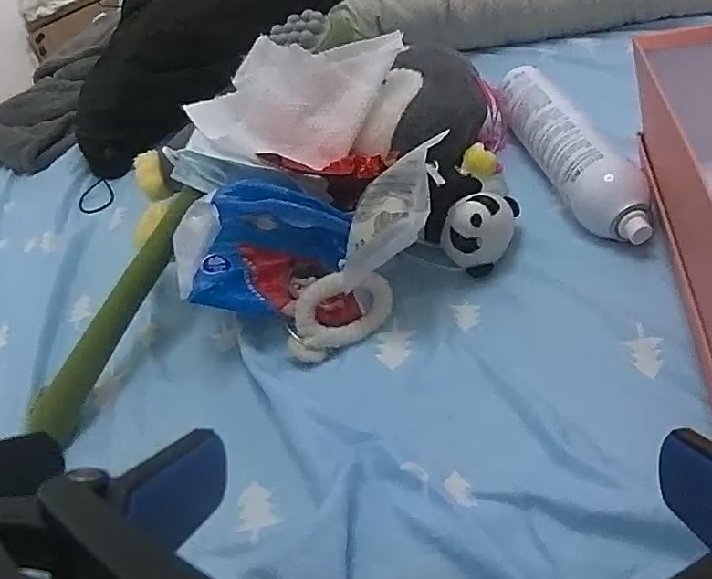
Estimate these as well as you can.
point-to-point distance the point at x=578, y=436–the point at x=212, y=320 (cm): 30.9
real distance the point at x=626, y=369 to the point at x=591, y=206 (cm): 12.9
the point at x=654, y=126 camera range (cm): 43.3
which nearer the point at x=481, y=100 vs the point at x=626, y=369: point at x=626, y=369
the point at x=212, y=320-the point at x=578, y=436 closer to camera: point at x=578, y=436
